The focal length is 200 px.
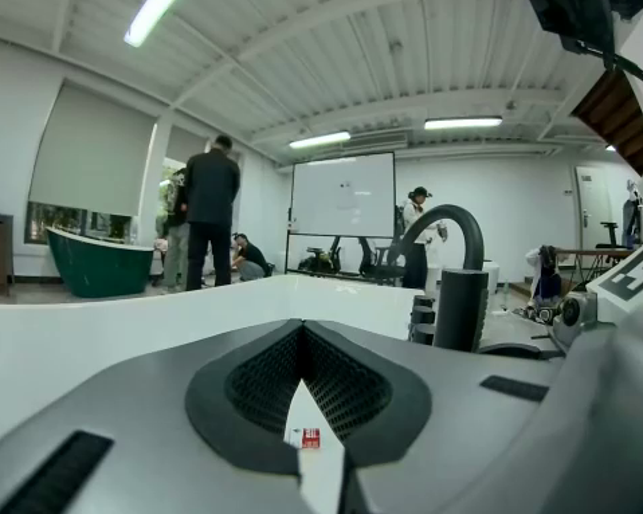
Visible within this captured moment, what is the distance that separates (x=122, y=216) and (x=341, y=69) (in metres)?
3.83

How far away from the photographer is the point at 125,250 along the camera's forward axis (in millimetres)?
1548

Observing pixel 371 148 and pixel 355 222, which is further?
pixel 371 148

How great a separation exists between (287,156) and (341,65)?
2.74 m

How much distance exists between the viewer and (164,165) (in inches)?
93.91

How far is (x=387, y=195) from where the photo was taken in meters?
1.91

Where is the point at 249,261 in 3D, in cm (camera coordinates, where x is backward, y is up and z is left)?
(-297.7, -8.0, 109.8)

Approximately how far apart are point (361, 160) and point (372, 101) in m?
1.40

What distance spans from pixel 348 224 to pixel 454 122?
7.297 ft

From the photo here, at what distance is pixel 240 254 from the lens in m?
2.98

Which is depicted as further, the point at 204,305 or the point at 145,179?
the point at 145,179

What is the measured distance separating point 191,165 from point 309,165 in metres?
1.30

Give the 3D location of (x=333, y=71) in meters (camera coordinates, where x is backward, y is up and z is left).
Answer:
(-1.883, 2.260, -0.212)

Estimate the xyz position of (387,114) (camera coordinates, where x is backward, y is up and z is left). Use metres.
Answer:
(-2.492, 2.047, -1.027)

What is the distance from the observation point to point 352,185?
2.04m

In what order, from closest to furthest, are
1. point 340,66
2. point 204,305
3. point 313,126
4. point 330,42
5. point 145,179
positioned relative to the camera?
point 204,305
point 330,42
point 340,66
point 145,179
point 313,126

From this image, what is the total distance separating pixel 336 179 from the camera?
2.10m

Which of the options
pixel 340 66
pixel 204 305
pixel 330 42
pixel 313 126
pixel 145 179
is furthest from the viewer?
pixel 313 126

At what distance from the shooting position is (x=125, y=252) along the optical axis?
1.55 metres

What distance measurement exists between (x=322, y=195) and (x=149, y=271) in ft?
7.18

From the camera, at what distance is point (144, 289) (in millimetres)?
1851

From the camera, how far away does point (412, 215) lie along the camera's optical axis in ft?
8.52

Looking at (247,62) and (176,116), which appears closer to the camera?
(247,62)
